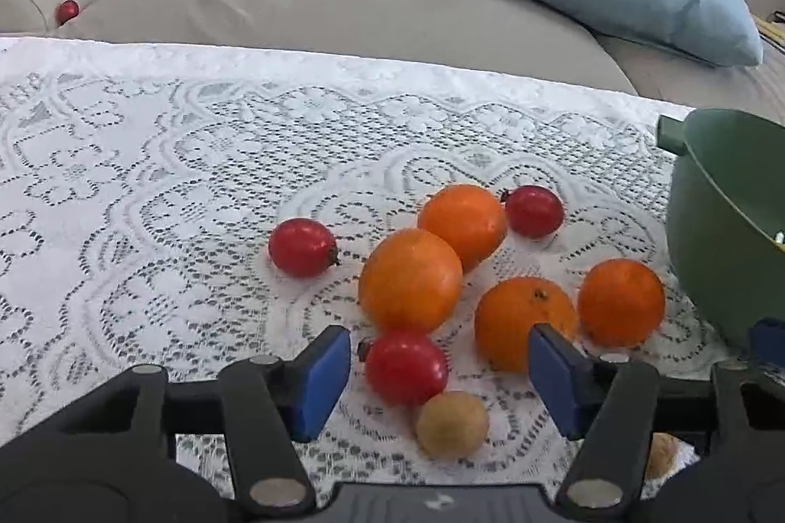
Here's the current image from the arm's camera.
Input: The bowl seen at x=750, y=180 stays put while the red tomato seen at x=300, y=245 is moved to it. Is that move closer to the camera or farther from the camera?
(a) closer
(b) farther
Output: (b)
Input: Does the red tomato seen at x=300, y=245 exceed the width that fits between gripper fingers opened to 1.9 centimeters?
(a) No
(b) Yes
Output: (b)
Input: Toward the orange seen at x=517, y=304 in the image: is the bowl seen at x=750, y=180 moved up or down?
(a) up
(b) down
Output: (b)
